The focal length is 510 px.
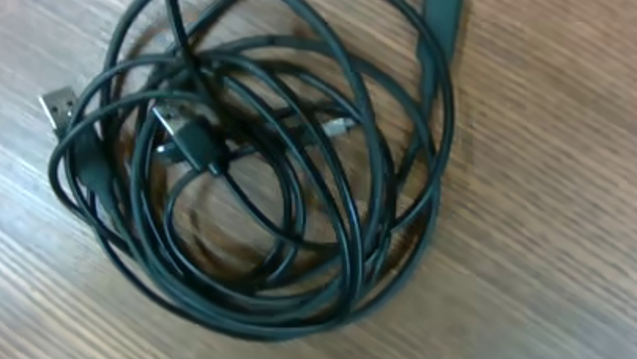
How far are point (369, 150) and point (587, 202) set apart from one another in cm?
7.6

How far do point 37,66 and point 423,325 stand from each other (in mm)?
190

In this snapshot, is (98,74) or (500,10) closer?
(500,10)

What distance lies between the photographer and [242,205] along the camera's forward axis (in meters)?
0.20

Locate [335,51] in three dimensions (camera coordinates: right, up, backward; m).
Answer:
(0.006, 0.043, -0.173)

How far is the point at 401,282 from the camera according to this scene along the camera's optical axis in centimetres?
18.9

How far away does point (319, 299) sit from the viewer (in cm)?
19.2

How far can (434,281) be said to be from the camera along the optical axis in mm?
190

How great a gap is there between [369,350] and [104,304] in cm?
12.2

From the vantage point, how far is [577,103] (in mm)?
167

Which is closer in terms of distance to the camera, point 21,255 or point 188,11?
point 188,11

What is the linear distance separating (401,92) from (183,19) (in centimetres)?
8.7

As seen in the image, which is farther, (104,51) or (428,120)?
(104,51)

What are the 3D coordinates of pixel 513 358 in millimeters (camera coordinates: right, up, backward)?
(73, -67, -188)

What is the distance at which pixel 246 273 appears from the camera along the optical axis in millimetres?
208

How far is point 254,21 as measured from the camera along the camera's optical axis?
0.19m

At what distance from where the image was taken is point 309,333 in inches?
7.62
